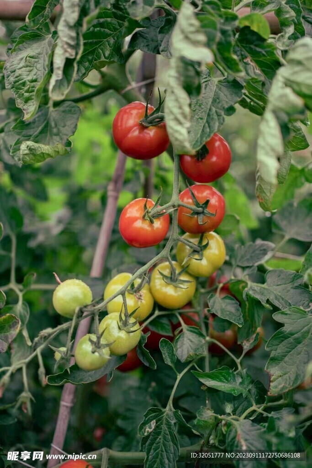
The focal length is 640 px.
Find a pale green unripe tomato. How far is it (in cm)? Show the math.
Pixel: (71, 297)
Opposite edges: (55, 309), (87, 285)
Apparent size = √((87 − 55)² + (309 − 285)²) = 40 px
True size ≈ 3.4 cm
Depth = focal length × true size ÷ apparent size = 640 × 3.4 ÷ 40 = 54.4 cm
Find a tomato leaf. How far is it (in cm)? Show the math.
Pixel: (28, 70)
Opposite edges: (24, 118), (34, 31)
Apparent size = √((34 − 24)² + (118 − 31)²) = 88 px
True size ≈ 7.4 cm
Depth = focal length × true size ÷ apparent size = 640 × 7.4 ÷ 88 = 53.8 cm
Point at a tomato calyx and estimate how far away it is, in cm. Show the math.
Pixel: (201, 207)
Opposite edges: (187, 180), (206, 221)
Apparent size = √((206 − 187)² + (221 − 180)²) = 45 px
True size ≈ 3.9 cm
Depth = focal length × true size ÷ apparent size = 640 × 3.9 ÷ 45 = 55.5 cm
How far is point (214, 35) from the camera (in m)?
0.453
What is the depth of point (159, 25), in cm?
56.1
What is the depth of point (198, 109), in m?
0.516
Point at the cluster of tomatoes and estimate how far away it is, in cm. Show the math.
Pixel: (148, 233)
Opposite edges: (120, 368), (159, 103)
Apparent size = √((159 − 120)² + (368 − 103)²) = 268 px
True size ≈ 23.7 cm
Depth = focal length × true size ÷ apparent size = 640 × 23.7 ÷ 268 = 56.6 cm
